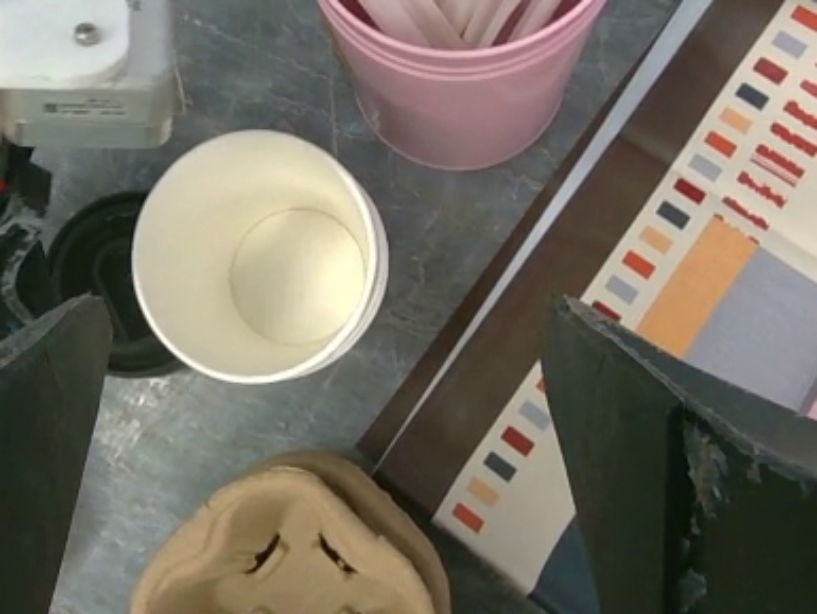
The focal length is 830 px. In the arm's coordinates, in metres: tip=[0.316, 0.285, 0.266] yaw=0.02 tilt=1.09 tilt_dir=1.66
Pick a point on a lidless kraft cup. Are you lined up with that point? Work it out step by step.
Lidless kraft cup: at (259, 253)
Where the gripper would land if it went straight down: (396, 363)
Gap right in the image ≈ -0.058 m
Gap up in the image ≈ 0.048 m
Image right, in the arm's axes = (cos(yaw), sin(yaw)) = (cos(0.02), sin(0.02)) = (1.000, 0.020)
Image up, in the arm's axes = (-sin(yaw), cos(yaw)) = (-0.020, 1.000)
Move = gap right × image right + gap up × image up = -0.058 × (1.000, 0.020) + 0.048 × (-0.020, 1.000) = (-0.059, 0.047) m
Target = tip + move = (0.316, 0.285) + (-0.059, 0.047) = (0.257, 0.332) m
Distance to move = √((-0.059)² + 0.047²) = 0.075 m
Lined up (within 0.02 m)? 0.075 ≥ 0.02, so no
